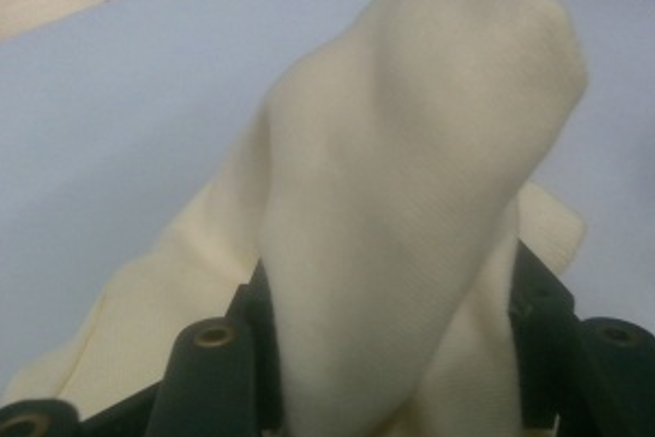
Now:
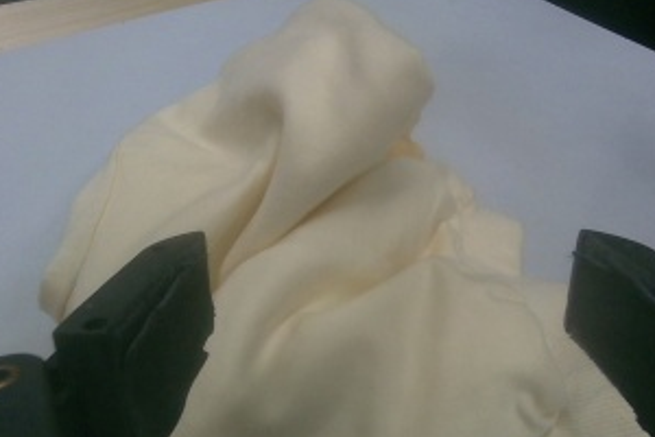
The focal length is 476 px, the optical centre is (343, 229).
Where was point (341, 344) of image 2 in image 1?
out of view
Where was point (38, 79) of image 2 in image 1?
[16, 89]
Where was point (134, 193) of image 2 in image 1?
[135, 300]
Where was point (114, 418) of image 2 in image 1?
on the gripper
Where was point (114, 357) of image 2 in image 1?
on the gripper
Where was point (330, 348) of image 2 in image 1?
out of view
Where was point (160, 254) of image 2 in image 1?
on the gripper
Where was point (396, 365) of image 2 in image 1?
out of view
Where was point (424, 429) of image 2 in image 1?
out of view
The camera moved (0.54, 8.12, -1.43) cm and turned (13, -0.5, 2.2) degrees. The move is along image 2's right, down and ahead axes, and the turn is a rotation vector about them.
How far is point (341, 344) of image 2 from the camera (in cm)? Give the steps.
Match in image 1: out of view, so can't triangulate
Depth by eye ≈ 14.0 cm
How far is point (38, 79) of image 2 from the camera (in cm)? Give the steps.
Match in image 1: (16, 89)
Lens distortion: small
Corrected for the turn = (16, 89) rotated by (-13, 0.5, -2.2) degrees = (31, 213)
Disparity in y = 213 − 79 = 134 px
Pixels from centre = 213 − 229 = -16 px
Depth = (focal length × move down − pixels from centre × move ahead) ÷ disparity = (476 × 8.12 − (-16) × (-1.43)) ÷ 134 = (3865.12 − 22.88) ÷ 134 = 3842.24 ÷ 134 = 28.7 cm
